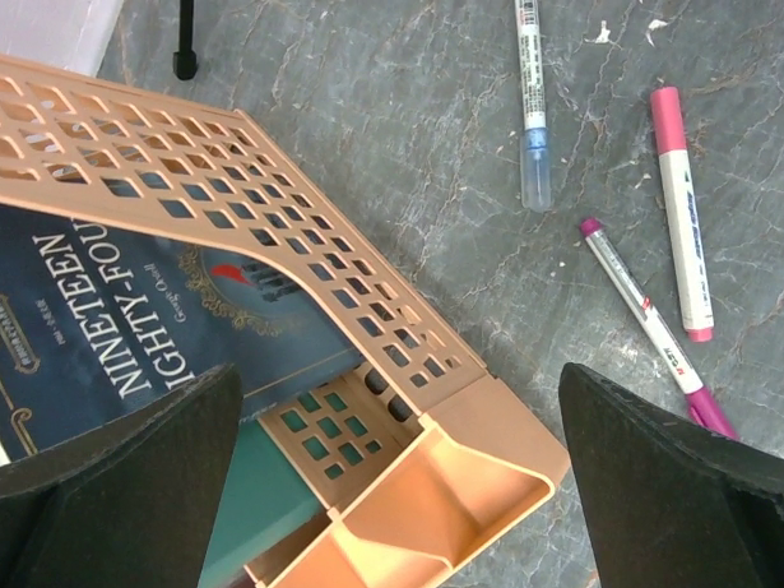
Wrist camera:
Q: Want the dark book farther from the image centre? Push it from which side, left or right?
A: right
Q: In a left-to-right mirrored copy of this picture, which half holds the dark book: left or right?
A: right
